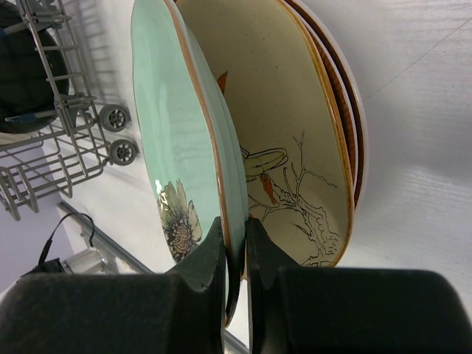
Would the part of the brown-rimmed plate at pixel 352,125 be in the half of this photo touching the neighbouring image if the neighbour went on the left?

No.

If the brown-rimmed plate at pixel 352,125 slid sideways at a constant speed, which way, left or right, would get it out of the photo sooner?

Right.

